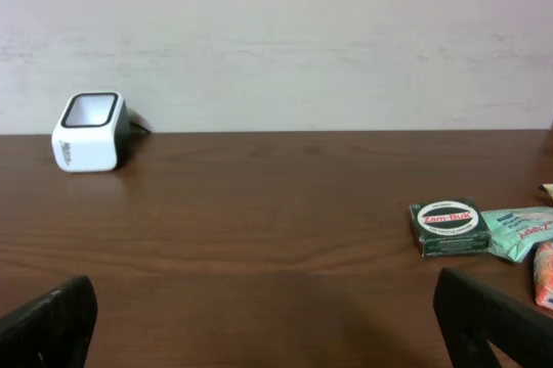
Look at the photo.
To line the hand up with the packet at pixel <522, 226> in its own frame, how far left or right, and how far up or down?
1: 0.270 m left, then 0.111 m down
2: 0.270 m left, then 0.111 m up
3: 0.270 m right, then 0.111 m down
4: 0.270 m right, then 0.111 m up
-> 3
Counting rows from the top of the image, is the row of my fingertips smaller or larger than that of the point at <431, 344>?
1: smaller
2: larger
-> 1
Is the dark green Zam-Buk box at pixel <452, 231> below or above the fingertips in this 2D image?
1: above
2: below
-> 1
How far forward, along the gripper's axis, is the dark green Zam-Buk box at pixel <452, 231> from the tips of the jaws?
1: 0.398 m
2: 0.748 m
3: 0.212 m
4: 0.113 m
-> 3
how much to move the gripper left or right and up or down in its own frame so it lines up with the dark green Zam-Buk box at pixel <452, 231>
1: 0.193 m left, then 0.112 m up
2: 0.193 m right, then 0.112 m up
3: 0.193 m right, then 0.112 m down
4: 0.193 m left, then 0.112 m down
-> 3
